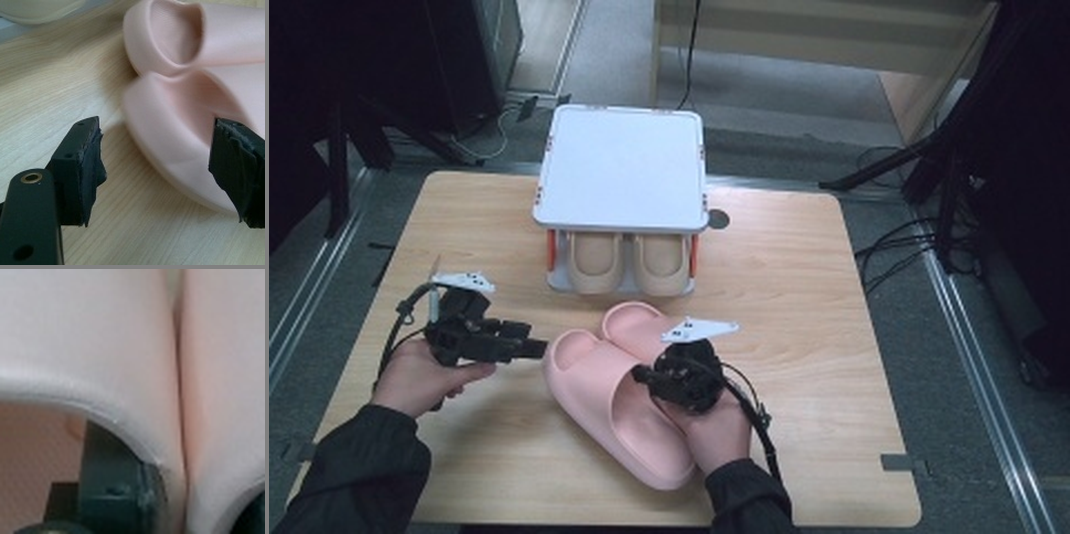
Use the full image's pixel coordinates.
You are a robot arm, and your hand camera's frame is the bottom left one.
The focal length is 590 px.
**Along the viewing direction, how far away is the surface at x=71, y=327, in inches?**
3.4

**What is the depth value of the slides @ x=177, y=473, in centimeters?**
8.7

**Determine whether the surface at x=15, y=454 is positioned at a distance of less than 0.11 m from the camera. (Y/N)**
N

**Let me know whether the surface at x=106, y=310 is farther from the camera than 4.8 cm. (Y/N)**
Y

